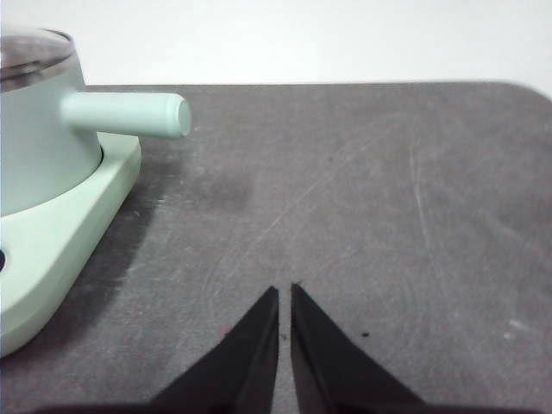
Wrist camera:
| closer to viewer pixel 140,232 vs the steamer at 40,147 | the steamer at 40,147 |
| camera proximity pixel 343,383 vs pixel 372,129 | pixel 343,383 |
| range the steamer at 40,147 to pixel 143,297 | 12.3 cm |
| estimated 3D distance, pixel 386,50 to pixel 343,383 | 68.1 cm |
| pixel 386,50 camera range | 66.2 cm |
| depth of pixel 143,297 | 27.5 cm |
| sensor-to-pixel 257,14 distance | 63.2 cm |
| 3D distance between pixel 140,232 and pixel 257,14 | 45.4 cm |
